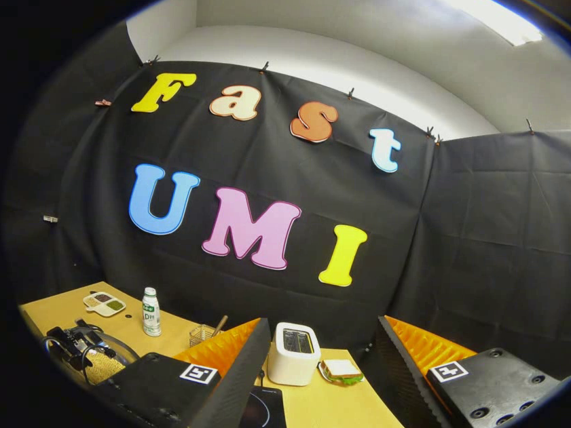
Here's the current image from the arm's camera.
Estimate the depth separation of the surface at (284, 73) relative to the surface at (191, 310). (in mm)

311 mm

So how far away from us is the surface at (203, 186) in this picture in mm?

933 mm

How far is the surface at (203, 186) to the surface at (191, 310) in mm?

638 mm

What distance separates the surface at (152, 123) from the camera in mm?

861 mm

